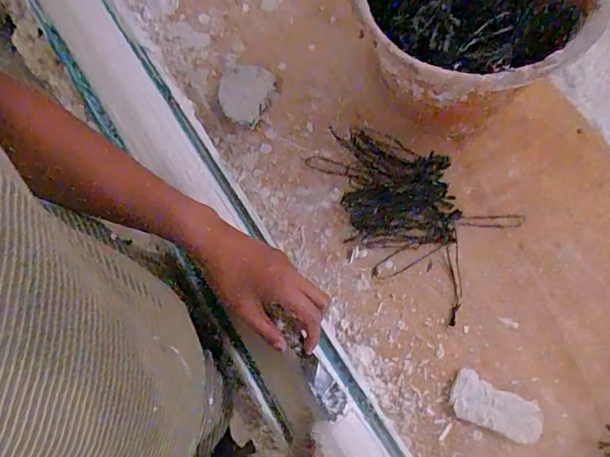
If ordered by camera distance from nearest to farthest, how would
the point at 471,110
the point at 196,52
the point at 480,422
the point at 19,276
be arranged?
the point at 19,276 < the point at 480,422 < the point at 471,110 < the point at 196,52

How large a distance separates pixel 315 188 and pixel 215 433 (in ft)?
1.075

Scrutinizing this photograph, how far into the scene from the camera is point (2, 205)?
0.303m

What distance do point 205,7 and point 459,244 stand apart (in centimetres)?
51.4

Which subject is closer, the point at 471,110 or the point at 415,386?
the point at 415,386

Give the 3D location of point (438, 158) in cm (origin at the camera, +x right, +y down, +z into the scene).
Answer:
(18.2, -9.5, 65.9)

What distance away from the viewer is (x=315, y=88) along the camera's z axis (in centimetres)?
71.0

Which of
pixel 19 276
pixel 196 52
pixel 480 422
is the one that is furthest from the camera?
pixel 196 52

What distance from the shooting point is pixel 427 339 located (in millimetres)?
592

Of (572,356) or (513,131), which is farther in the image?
(513,131)

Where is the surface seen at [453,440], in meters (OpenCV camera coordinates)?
(0.175, 0.250, 0.558)

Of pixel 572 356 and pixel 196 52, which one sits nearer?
pixel 572 356

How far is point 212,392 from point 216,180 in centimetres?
25.2

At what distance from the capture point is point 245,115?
2.285 feet

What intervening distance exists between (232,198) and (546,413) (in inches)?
17.96

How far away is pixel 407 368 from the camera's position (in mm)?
587

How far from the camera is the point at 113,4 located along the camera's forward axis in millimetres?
712

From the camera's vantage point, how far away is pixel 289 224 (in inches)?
25.69

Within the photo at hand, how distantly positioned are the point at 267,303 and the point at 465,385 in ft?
0.872

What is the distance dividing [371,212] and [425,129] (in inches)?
5.45

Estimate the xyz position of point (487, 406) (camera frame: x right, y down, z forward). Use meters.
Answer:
(0.217, 0.211, 0.561)

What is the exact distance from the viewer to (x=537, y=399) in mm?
561

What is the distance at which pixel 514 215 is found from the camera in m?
0.637
